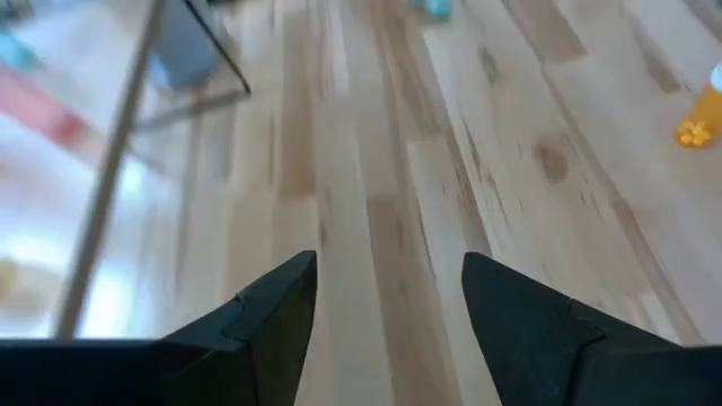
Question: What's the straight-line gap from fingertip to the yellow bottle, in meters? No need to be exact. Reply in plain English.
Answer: The separation between the fingertips and the yellow bottle measures 0.28 m.

